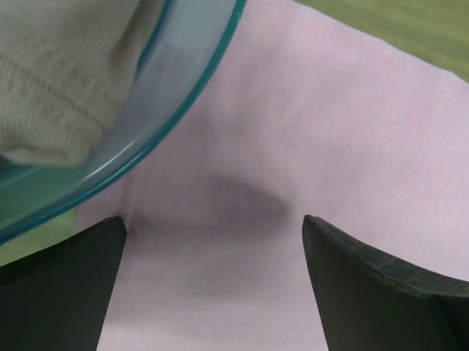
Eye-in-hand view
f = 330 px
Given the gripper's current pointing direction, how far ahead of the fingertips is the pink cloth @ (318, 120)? ~3.8 cm
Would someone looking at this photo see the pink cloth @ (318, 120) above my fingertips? yes
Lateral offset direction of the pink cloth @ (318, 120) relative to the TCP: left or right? right
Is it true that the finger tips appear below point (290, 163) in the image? yes
